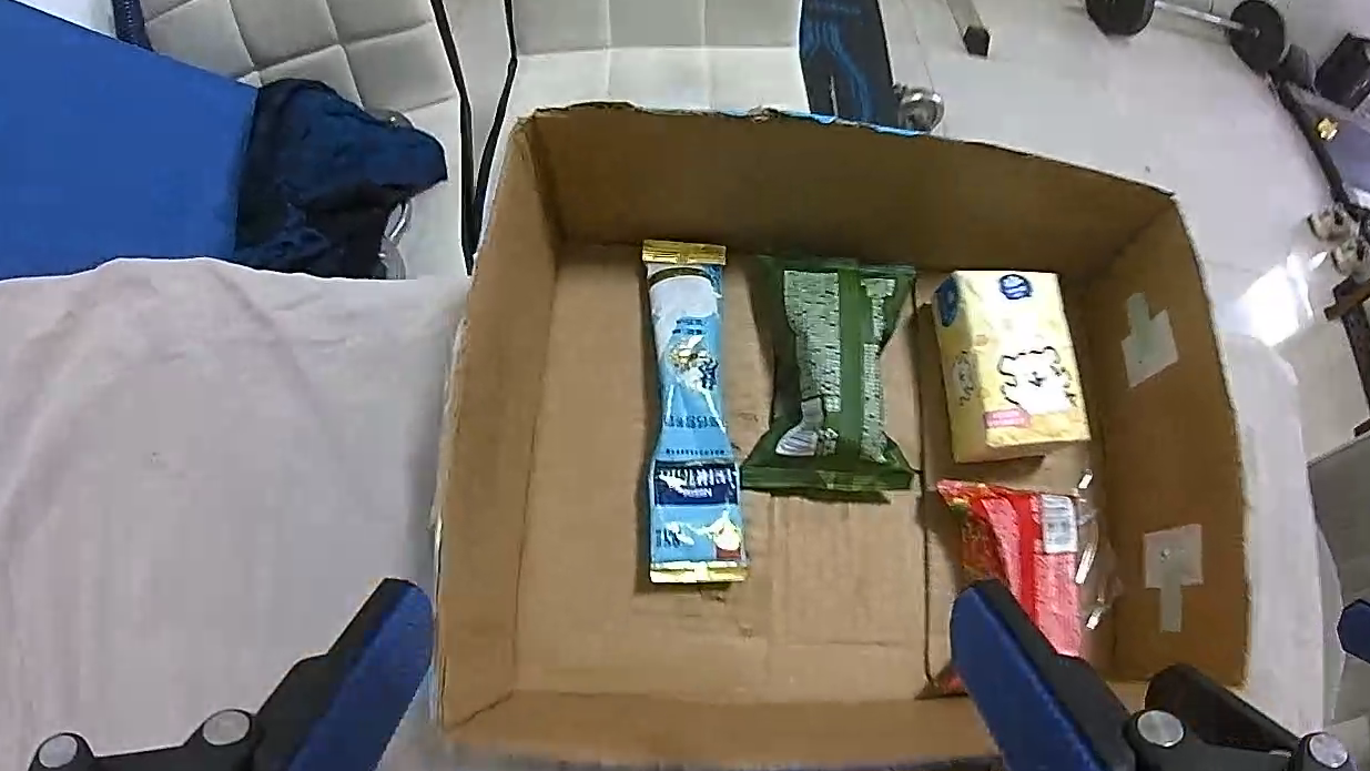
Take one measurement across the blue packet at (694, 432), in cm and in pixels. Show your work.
Physical size ≈ 16.5 cm
Opposite edges: (691, 243), (698, 583)
Apparent size = √((698 − 691)² + (583 − 243)²) = 340 px
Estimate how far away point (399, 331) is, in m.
0.34
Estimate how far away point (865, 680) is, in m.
0.29
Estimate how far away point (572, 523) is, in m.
0.31
